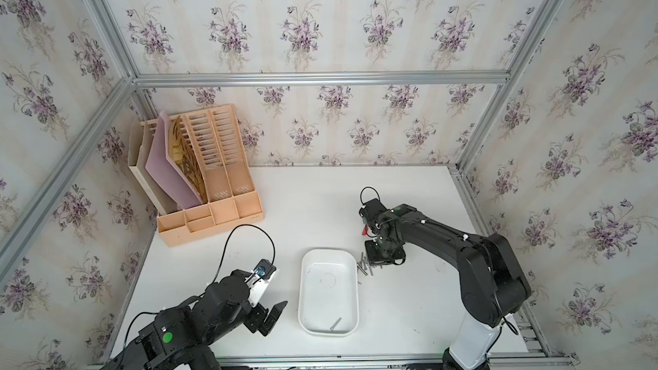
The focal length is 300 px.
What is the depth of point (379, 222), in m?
0.697
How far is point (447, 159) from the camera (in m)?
1.267
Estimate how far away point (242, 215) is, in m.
1.038
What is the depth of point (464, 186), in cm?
121.6
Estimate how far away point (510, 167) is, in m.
1.015
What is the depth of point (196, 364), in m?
0.646
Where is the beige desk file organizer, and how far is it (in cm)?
(208, 144), 112.0 cm
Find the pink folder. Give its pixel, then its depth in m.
(180, 191), 0.935 m
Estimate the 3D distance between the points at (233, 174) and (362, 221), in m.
0.538
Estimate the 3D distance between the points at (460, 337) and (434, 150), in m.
0.805
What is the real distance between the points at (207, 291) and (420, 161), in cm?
104.2
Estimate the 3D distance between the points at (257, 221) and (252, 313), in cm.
45.7
